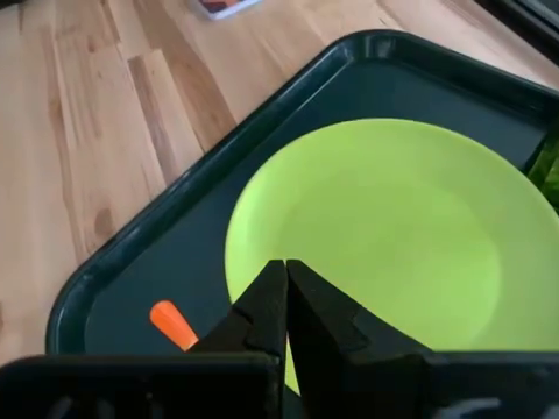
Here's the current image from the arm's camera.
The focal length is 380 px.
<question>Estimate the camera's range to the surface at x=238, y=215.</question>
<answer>around 0.310 metres</answer>
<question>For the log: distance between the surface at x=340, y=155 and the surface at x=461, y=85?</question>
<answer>around 0.155 metres</answer>
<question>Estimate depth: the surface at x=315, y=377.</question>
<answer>around 0.075 metres</answer>
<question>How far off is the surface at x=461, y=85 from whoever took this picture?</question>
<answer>around 0.391 metres</answer>
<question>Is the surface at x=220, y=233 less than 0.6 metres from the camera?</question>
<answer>yep</answer>
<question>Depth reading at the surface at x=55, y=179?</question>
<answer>around 0.372 metres</answer>
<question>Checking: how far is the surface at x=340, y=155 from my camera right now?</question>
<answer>around 0.343 metres</answer>
